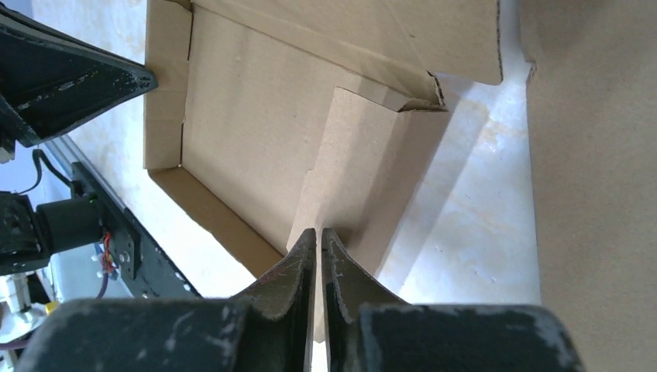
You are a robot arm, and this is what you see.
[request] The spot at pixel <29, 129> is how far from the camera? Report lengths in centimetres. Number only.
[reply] 19.6
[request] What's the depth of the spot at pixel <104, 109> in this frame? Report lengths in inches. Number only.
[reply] 8.8
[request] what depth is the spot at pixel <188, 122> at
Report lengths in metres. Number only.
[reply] 0.266
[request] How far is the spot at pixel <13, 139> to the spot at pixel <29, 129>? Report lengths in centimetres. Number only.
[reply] 1.0
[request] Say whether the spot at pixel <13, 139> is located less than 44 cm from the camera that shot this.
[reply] Yep
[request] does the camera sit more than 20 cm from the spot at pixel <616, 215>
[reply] Nope
